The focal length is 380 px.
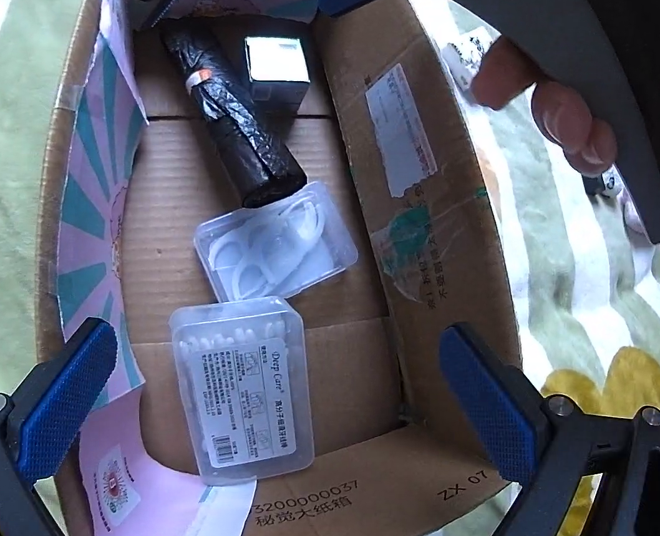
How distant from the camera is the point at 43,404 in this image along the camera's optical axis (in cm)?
6.2

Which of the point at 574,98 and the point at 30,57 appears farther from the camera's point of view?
the point at 30,57

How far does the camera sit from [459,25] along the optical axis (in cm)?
33.4

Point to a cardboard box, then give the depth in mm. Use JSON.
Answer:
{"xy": [429, 207], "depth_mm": 188}

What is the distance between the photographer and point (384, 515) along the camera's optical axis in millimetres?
144

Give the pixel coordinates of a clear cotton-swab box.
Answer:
(242,394)

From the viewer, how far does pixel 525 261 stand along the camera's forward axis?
0.997 feet

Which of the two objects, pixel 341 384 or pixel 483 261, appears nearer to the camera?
pixel 483 261

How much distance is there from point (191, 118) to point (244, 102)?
42mm

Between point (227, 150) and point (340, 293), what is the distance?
0.349 feet

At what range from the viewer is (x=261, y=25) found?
24.1 centimetres

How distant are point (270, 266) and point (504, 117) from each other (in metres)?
0.284

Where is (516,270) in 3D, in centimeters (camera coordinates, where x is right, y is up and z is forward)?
(15.7, -0.5, 29.7)

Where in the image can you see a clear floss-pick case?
(276, 251)

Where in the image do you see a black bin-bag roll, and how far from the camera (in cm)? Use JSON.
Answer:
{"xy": [232, 120], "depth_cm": 19.7}

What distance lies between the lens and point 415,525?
0.134 m

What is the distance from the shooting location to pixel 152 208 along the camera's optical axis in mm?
204

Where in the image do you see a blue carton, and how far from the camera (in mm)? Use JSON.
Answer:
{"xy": [277, 70], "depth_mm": 212}

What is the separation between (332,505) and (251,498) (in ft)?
0.131

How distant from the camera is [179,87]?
219 mm

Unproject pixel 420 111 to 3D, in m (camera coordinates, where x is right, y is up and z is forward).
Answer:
(0.048, 0.078, 0.181)

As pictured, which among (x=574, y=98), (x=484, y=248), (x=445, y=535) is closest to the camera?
(x=574, y=98)
